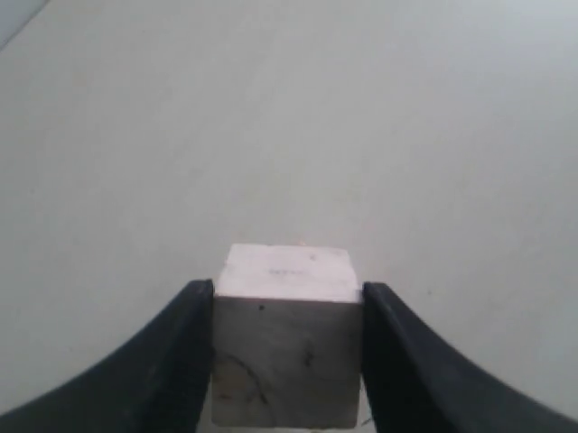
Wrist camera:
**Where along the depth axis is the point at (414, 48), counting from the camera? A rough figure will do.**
0.42 metres

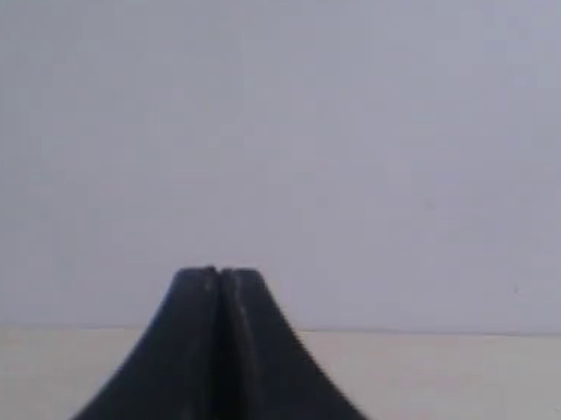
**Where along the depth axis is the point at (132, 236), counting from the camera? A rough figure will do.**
0.69 metres

